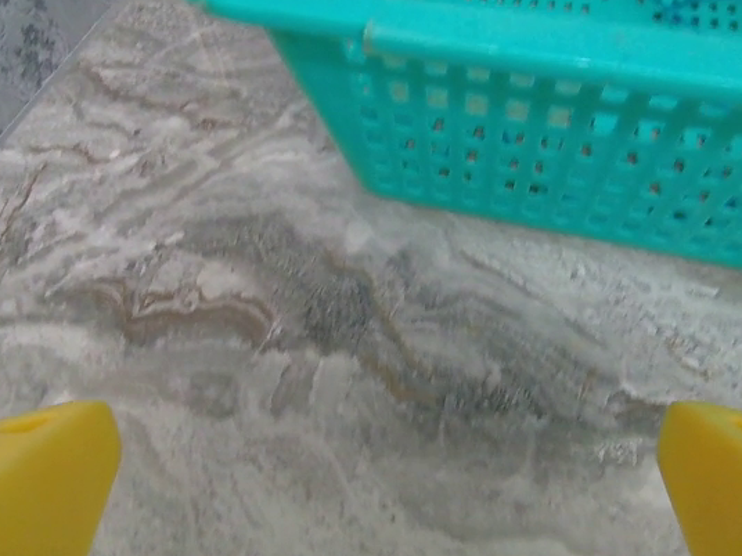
[request] in gripper-cam coordinates, is the teal basket at pixel column 511, row 40 an up move or a down move?
[reply] up
[request] Align with the teal basket at pixel column 511, row 40: left or right?
[reply] right
[request] What is the distance between the camera and the teal basket at pixel column 511, row 40? Answer in millimeters. A rough figure will do. Just the number.
[reply] 107
